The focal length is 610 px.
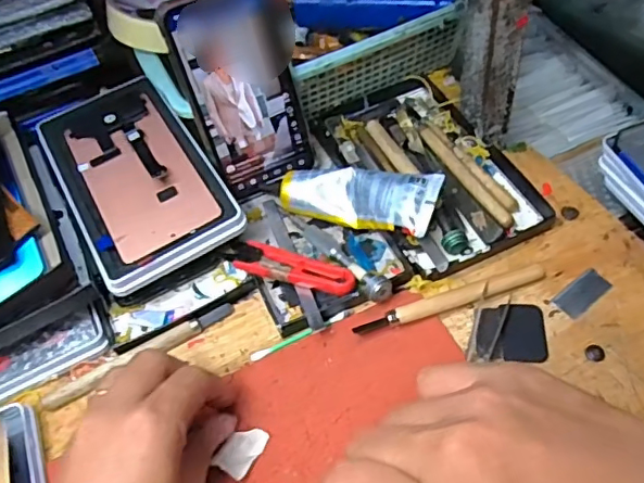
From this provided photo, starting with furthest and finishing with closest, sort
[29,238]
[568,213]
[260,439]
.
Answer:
[568,213], [29,238], [260,439]

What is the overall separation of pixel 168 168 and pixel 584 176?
350 mm

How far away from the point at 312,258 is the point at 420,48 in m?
0.209

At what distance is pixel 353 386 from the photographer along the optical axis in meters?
0.367

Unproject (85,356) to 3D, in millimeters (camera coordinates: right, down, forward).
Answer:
(-156, 76, 397)

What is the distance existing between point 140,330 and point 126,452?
0.458ft

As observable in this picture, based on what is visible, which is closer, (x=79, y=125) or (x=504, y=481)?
(x=504, y=481)

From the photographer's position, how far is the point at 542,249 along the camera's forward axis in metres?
0.413

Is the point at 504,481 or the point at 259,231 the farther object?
the point at 259,231

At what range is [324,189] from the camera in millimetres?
433

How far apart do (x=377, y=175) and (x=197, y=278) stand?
0.146 m

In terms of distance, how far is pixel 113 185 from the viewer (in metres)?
0.432

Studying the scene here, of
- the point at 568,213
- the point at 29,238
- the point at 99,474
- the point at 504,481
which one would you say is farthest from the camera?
the point at 568,213

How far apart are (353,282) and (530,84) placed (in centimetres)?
34.5

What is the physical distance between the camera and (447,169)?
444 mm

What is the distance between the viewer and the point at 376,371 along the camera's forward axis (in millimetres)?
371

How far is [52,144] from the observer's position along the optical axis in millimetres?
457

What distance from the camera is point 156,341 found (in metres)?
0.396

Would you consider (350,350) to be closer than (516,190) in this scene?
Yes

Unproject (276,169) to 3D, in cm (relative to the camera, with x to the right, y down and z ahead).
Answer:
(-3.5, -5.4, 46.1)

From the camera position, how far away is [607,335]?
1.215 feet

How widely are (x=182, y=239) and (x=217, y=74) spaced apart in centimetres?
11.5

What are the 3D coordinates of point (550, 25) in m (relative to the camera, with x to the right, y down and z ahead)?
(0.256, -0.243, 0.689)
